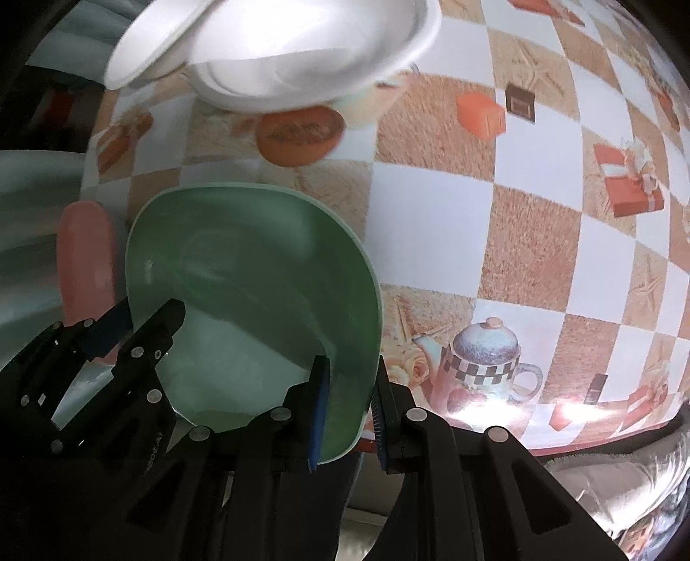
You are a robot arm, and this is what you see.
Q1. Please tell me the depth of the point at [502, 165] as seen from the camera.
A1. 151 millimeters

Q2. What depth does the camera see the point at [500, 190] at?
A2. 156 millimeters

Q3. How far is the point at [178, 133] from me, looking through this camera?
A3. 184 millimeters

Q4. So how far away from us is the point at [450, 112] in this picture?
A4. 150 millimeters

